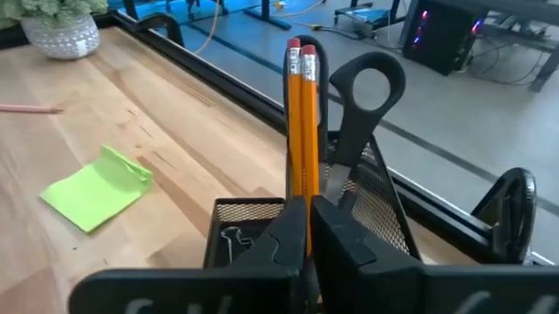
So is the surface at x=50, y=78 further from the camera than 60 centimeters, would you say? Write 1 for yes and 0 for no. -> 0
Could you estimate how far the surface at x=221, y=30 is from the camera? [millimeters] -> 2799
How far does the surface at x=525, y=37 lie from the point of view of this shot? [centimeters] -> 206.0
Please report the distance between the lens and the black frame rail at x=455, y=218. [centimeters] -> 23.6
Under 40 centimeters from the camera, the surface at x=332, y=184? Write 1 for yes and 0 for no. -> 1
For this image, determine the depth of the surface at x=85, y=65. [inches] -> 17.2
